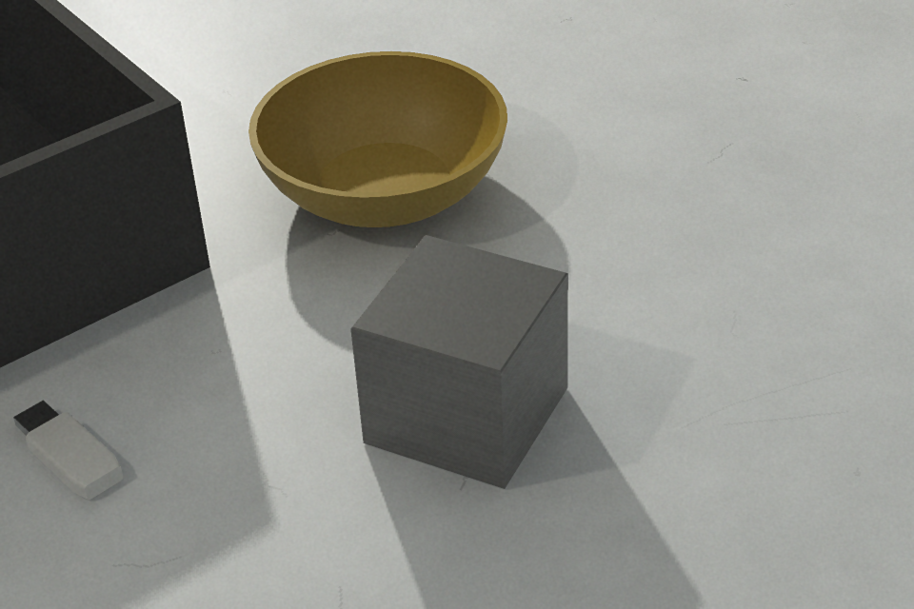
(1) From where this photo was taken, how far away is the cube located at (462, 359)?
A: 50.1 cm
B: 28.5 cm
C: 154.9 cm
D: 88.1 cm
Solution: A
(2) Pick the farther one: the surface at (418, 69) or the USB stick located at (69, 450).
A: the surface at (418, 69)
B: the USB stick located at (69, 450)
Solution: A
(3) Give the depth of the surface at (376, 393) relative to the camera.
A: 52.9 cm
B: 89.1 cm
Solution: A
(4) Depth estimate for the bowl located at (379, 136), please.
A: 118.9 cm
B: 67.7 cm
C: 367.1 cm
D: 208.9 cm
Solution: B
